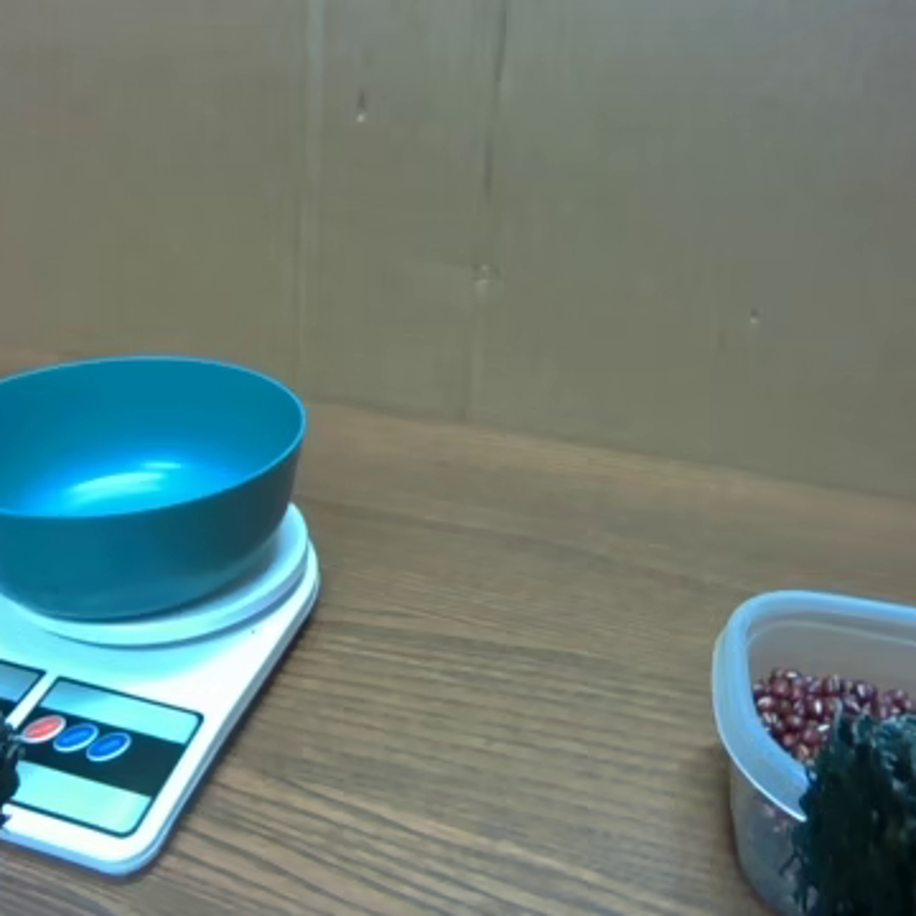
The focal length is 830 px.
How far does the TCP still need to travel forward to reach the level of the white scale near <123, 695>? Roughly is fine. About 7 inches
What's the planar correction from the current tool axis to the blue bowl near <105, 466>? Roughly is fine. Left by 7 inches and down by 5 inches
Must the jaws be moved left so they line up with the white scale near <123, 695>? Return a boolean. True
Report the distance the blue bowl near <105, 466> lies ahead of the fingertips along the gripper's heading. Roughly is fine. About 13 inches
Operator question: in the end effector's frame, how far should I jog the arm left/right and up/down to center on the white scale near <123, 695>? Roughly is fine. Left by 5 inches and down by 6 inches
